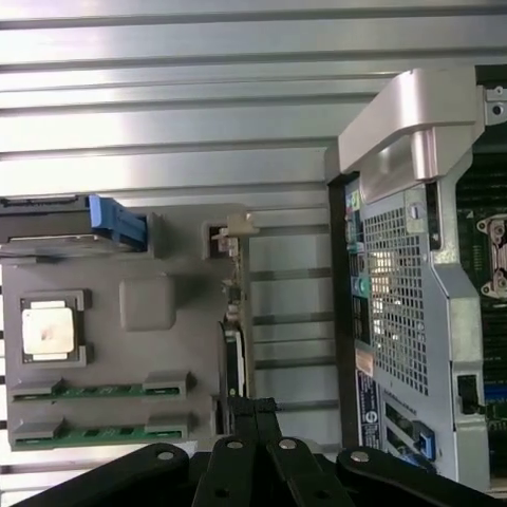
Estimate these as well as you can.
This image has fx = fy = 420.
From the image, the width of the square silver processor near (48, 327) is estimated at 4.3 centimeters.
The scene depth at the square silver processor near (48, 327) is 34.7 centimeters.
